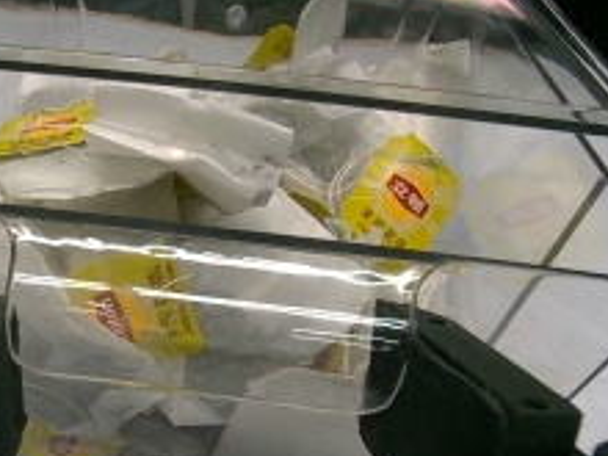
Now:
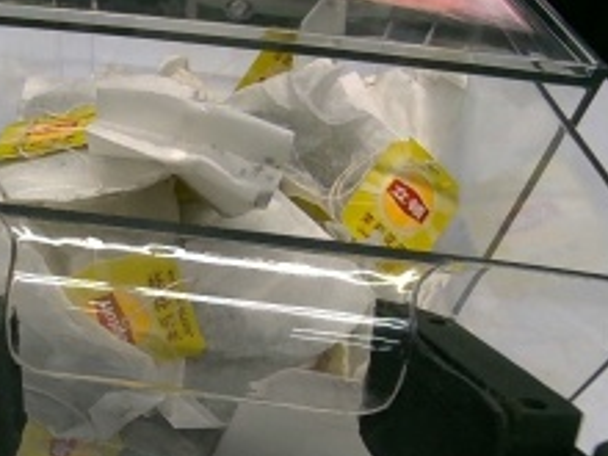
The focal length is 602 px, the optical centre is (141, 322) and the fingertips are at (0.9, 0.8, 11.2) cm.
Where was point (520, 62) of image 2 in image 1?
[559, 111]
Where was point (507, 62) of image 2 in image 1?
[542, 111]
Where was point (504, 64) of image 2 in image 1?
[539, 114]
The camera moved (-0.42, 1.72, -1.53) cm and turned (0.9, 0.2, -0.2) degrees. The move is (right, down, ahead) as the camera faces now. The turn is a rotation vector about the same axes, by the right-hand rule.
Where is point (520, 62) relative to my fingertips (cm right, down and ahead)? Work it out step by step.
Same point in image 1: (559, 111)
Lens distortion: small
With the camera's turn undone = (559, 111) rotated by (-0.9, -0.2, 0.2) degrees = (554, 123)
Parallax in y = 123 - 62 = 61 px
Pixels from centre = 123 - 322 = -199 px
Depth = (focal length × move down - pixels from centre × move ahead) / parallax = (602 × 1.72 - (-199) × (-1.53)) / 61 = (1035.44 - 304.47) / 61 = 730.97 / 61 = 12.0 cm
Right of the camera = (x - centre x) × depth / focal length = (520 - 141) × 12.0 / 602 = 7.6 cm
Down from the camera = (y - centre y) × depth / focal length = (62 - 322) × 12.0 / 602 = -5.2 cm
Offset = (right, down, depth) - fingertips = (7.6, -5.2, 12.0) - (0.9, 0.8, 11.2) = (6.7, -6.0, 0.8) cm
Is that point where the fingertips would close? no
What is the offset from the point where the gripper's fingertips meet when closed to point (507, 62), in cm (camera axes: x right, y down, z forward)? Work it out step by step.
Same point in image 1: (542, 111)
Lens distortion: small
With the camera's turn undone = (542, 111) rotated by (-0.9, -0.2, 0.2) degrees = (538, 123)
Parallax in y = 123 - 62 = 61 px
Pixels from centre = 123 - 322 = -199 px
Depth = (focal length × move down - pixels from centre × move ahead) / parallax = (602 × 1.72 - (-199) × (-1.53)) / 61 = (1035.44 - 304.47) / 61 = 730.97 / 61 = 12.0 cm
Right of the camera = (x - centre x) × depth / focal length = (507 - 141) × 12.0 / 602 = 7.3 cm
Down from the camera = (y - centre y) × depth / focal length = (62 - 322) × 12.0 / 602 = -5.2 cm
Offset = (right, down, depth) - fingertips = (7.3, -5.2, 12.0) - (0.9, 0.8, 11.2) = (6.4, -6.0, 0.8) cm
Is that point where the fingertips would close? no
